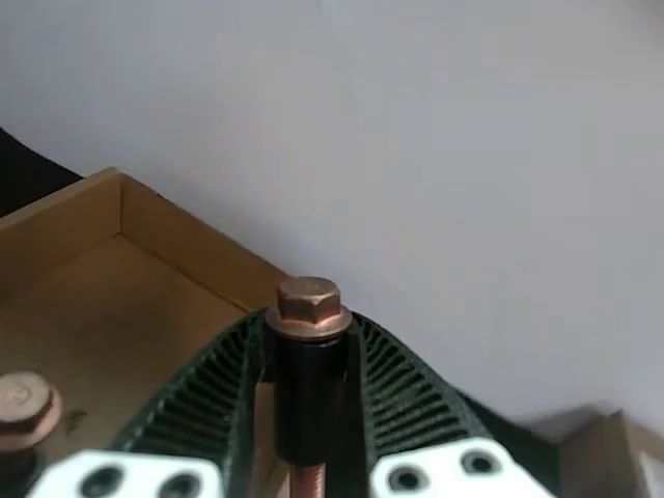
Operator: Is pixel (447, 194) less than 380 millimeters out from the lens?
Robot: Yes
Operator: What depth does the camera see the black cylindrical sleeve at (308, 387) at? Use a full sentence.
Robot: The black cylindrical sleeve at (308, 387) lies at roughly 120 millimeters from the camera.
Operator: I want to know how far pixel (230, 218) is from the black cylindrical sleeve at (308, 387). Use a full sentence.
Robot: Taking depth into account, pixel (230, 218) and the black cylindrical sleeve at (308, 387) are 184 millimeters apart.
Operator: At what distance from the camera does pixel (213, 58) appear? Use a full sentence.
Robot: The range from the camera to pixel (213, 58) is 239 millimeters.
